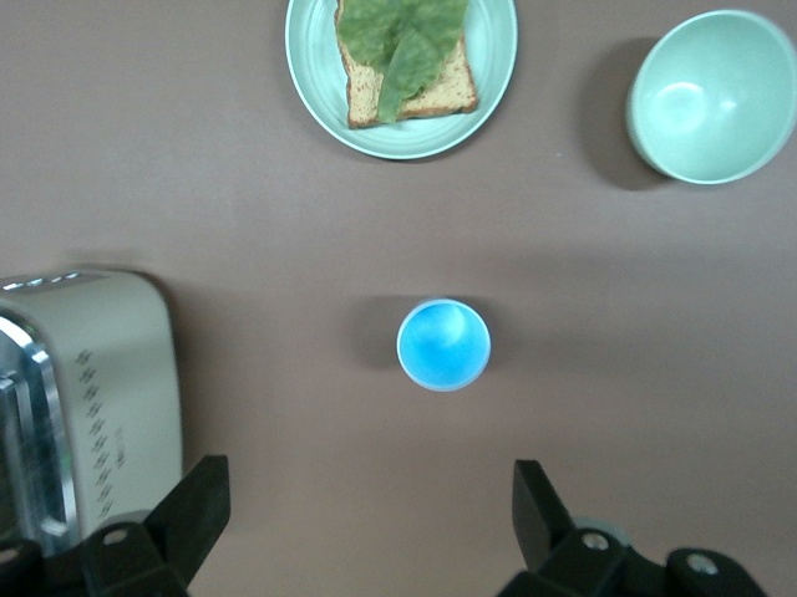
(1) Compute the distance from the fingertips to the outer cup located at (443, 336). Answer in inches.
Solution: 12.6
